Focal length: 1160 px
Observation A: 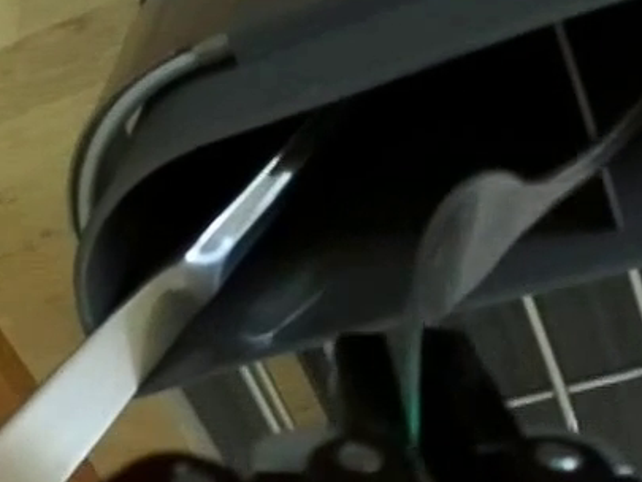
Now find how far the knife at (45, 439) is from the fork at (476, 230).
Roughly 0.100 m.
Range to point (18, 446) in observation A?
Roughly 0.221 m.
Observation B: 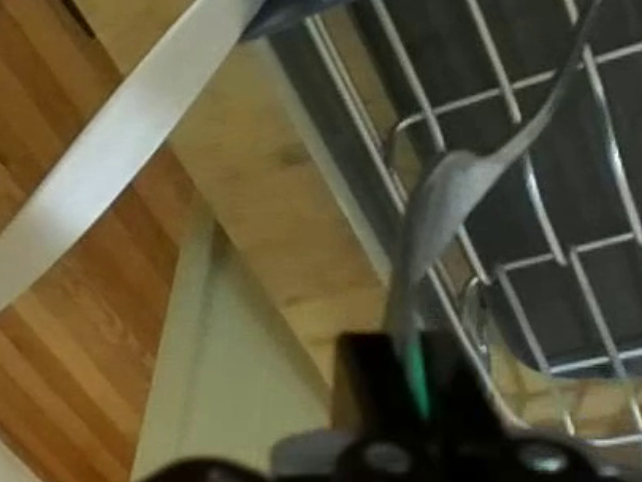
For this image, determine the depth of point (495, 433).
Roughly 0.139 m.
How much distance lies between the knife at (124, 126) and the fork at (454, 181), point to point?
Roughly 0.133 m.
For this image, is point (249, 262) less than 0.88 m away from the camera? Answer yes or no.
Yes.
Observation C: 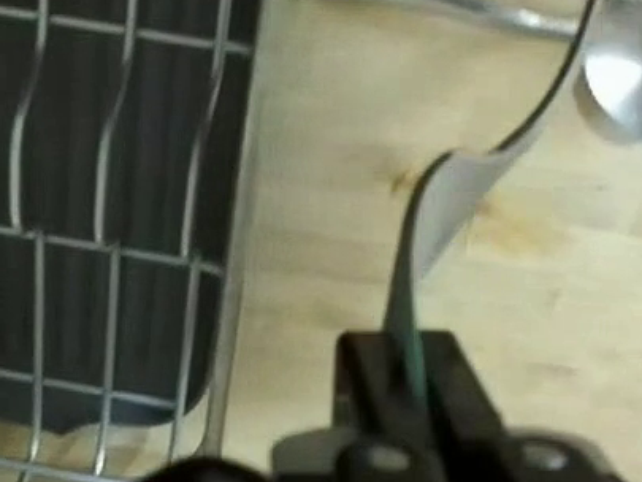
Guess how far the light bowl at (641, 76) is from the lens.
Roughly 0.421 m.
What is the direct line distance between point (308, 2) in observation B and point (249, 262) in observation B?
Roughly 0.285 m.
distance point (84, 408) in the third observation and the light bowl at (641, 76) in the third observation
Roughly 0.251 m.
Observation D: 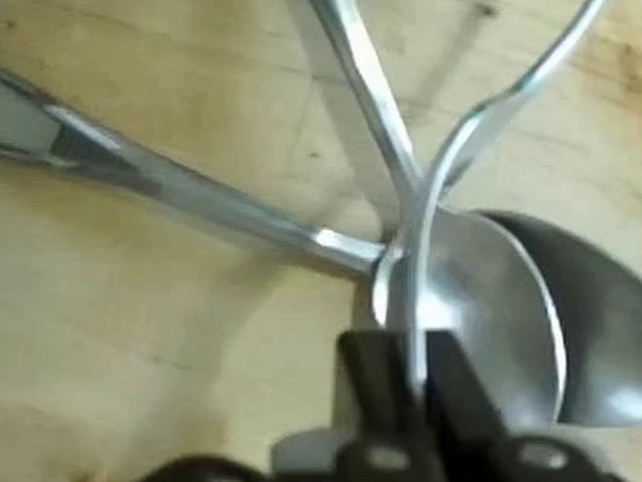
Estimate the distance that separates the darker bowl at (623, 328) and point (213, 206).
Roughly 0.090 m.
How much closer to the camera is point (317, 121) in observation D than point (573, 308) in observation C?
0.242 m.
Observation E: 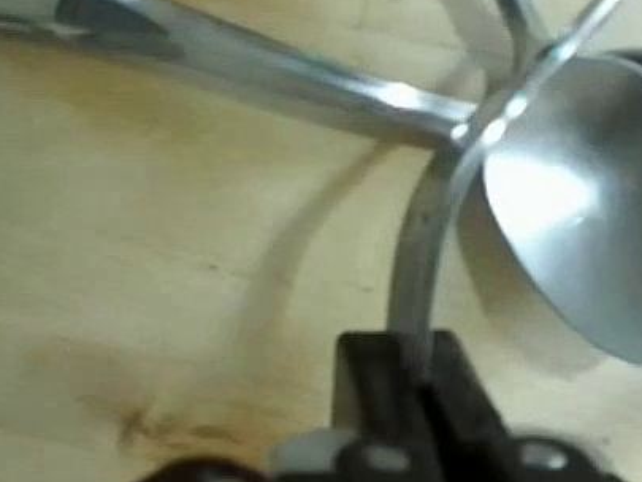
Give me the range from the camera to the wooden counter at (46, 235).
Roughly 0.220 m.
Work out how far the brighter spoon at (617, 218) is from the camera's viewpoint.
Roughly 0.200 m.
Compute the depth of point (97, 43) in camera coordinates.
Roughly 0.206 m.
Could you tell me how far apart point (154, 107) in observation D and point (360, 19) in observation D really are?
Roughly 0.049 m.
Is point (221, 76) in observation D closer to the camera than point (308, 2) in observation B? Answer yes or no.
Yes.
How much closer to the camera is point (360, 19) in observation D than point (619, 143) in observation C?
0.205 m.
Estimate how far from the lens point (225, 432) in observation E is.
Roughly 0.232 m.
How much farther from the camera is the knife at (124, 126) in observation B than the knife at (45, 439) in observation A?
0.073 m.
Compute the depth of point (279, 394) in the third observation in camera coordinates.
Roughly 0.540 m.
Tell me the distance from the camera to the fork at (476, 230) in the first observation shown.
Roughly 0.178 m.
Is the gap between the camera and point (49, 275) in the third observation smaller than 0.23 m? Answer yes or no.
No.
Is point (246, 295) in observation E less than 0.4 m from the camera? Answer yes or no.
Yes.
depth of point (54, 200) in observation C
Roughly 0.428 m.
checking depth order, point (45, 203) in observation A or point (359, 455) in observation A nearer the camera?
Point (359, 455) in observation A.
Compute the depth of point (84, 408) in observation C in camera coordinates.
Roughly 0.481 m.
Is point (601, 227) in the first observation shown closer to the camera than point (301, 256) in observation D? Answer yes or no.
Yes.
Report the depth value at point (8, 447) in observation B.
Roughly 2.198 m.
